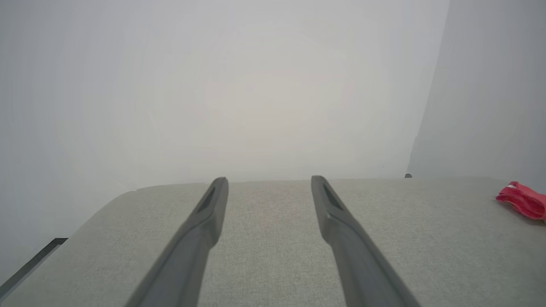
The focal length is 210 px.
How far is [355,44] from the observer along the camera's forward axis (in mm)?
606

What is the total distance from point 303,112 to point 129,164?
0.59 meters

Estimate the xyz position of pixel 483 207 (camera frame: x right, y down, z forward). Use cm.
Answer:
(37.7, 10.6, 35.4)

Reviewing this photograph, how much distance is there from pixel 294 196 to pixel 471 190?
0.35 m

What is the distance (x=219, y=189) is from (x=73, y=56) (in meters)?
0.72

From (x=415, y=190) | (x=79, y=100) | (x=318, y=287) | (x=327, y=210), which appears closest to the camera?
(x=327, y=210)

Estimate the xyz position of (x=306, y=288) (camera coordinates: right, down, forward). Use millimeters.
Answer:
(42, 170, 247)

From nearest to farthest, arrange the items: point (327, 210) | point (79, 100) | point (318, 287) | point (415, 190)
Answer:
point (327, 210), point (318, 287), point (415, 190), point (79, 100)

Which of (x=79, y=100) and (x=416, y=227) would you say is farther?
(x=79, y=100)

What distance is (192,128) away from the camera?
65.4 centimetres

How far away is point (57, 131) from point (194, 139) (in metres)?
0.41

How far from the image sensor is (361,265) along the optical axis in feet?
0.19

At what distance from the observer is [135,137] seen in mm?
644

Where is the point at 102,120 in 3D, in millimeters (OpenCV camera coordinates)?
(-506, -81, 614)

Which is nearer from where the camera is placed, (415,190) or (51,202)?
(415,190)

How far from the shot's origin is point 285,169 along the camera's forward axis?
742mm

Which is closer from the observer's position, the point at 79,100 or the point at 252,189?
the point at 252,189

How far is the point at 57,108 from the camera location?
22.96 inches

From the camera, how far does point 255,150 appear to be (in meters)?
0.70

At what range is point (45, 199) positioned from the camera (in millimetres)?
684

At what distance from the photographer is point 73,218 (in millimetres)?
723

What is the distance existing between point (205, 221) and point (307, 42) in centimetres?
62.0

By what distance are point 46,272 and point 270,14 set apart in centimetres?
67.1
